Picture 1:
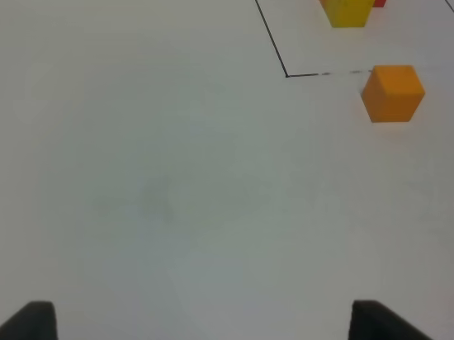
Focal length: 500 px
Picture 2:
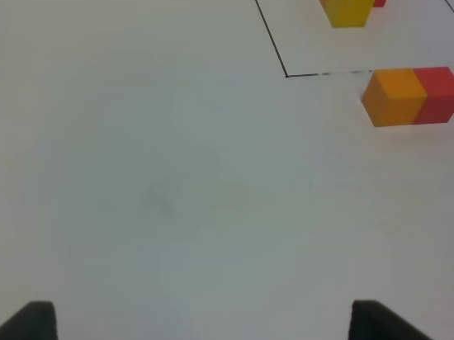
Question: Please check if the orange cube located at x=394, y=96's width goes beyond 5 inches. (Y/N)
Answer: N

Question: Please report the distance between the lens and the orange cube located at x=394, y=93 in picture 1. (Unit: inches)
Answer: 18.8 inches

